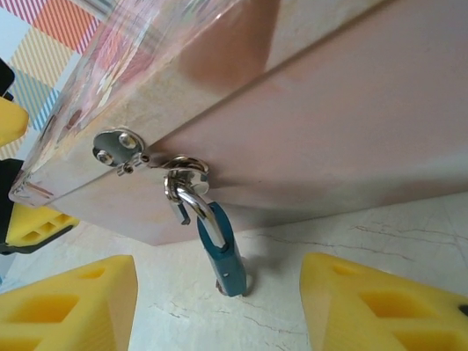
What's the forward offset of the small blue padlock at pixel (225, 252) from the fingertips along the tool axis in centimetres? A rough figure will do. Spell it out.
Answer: two centimetres
